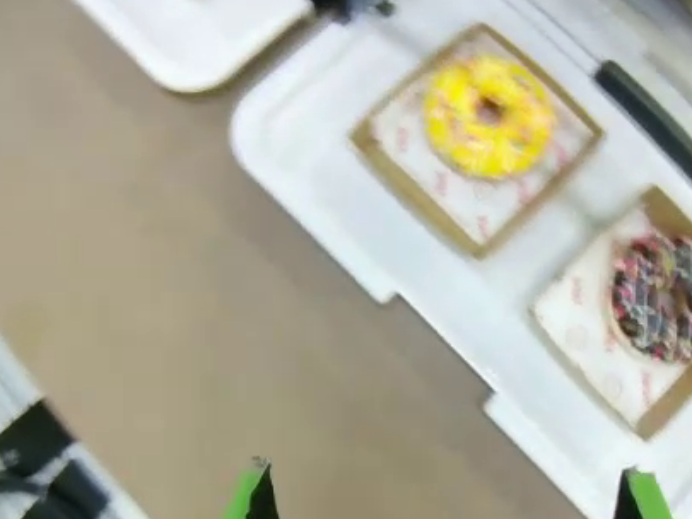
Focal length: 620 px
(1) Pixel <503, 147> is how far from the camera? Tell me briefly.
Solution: Roughly 16.8 inches from the viewpoint.
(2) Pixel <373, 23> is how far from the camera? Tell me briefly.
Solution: Roughly 18.4 inches from the viewpoint.
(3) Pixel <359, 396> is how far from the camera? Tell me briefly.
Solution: Roughly 17.1 inches from the viewpoint.
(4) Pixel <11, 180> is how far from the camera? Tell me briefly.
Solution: Roughly 18.9 inches from the viewpoint.
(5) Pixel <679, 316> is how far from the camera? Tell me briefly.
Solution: Roughly 15.5 inches from the viewpoint.
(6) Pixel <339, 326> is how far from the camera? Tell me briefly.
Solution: Roughly 17.5 inches from the viewpoint.
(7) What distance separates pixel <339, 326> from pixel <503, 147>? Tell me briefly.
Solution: Estimated: 6.8 inches.
